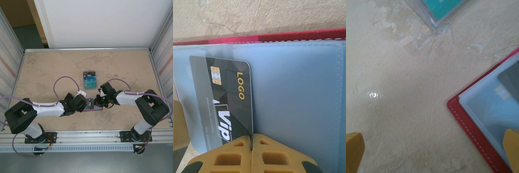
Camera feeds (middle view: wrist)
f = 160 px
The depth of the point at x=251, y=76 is 8.1 cm.
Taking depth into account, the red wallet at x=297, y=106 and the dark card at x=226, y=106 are 4.7 cm apart.
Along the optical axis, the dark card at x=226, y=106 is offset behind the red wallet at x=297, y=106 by 2.8 cm.
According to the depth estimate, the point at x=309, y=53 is 6.0 cm from the camera.
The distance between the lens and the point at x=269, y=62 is 7.2 cm.
